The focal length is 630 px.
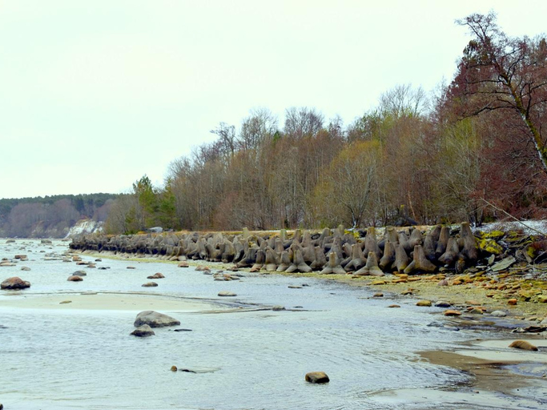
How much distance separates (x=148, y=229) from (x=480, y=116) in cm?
5015

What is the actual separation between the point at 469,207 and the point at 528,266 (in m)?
10.4

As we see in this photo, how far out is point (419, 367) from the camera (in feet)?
25.8

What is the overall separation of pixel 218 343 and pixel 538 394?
5.19 m

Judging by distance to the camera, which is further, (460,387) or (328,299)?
(328,299)

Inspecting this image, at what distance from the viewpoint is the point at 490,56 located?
62.5 ft

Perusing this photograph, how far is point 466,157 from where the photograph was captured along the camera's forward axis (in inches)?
1260

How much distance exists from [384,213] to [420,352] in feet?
111

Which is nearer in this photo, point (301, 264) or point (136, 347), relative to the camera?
point (136, 347)

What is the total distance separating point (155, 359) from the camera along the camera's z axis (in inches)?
342

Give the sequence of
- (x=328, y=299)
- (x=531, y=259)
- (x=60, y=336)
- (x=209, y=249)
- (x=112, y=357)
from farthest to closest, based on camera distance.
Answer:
1. (x=209, y=249)
2. (x=531, y=259)
3. (x=328, y=299)
4. (x=60, y=336)
5. (x=112, y=357)

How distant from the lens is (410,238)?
24515 mm

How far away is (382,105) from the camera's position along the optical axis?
63995 millimetres

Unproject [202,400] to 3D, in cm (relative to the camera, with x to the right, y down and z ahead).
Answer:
(-72, 199, 640)

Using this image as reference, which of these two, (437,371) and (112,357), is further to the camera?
(112,357)

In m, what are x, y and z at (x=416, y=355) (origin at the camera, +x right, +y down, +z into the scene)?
(1.99, 2.08, 8.69)

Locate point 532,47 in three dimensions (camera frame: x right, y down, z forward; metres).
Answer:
(14.65, -8.88, 35.29)

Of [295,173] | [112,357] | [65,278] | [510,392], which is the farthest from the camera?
[295,173]

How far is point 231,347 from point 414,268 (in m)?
14.1

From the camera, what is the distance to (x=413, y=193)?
41017mm

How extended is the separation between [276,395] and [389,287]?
1342 centimetres

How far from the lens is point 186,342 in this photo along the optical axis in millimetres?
10025

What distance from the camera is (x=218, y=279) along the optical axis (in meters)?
23.7
